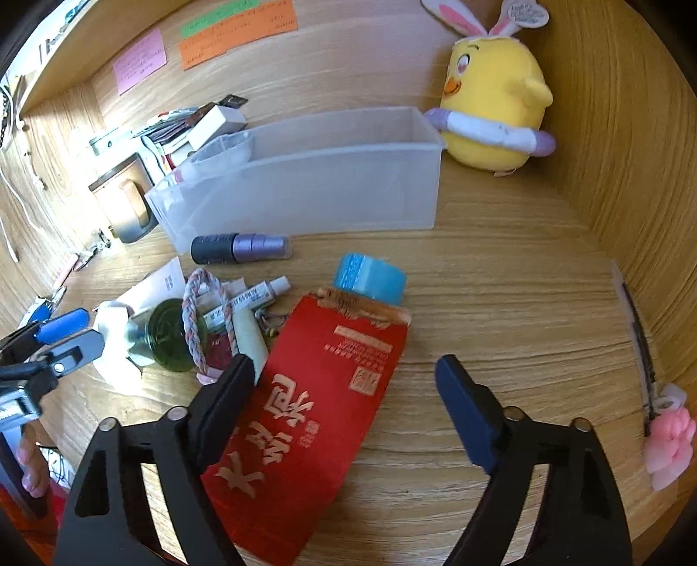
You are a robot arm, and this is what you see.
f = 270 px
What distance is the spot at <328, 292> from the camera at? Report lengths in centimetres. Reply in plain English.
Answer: Its depth is about 13.8 centimeters.
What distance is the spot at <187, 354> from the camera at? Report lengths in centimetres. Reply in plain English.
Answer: Its depth is about 12.5 centimeters.
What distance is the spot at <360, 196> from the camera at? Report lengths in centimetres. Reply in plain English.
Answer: Its depth is about 19.0 centimeters.
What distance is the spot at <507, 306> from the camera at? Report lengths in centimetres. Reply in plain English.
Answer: Its depth is about 14.7 centimeters.
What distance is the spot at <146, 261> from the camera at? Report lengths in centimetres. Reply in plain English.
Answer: Its depth is about 25.5 centimeters.
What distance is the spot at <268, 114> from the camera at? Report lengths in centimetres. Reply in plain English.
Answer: Its depth is about 35.3 centimeters.
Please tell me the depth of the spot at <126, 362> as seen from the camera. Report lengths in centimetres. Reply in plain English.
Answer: 14.3 centimeters from the camera.
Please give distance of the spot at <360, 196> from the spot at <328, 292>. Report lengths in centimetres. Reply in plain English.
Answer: Approximately 8.9 centimeters.
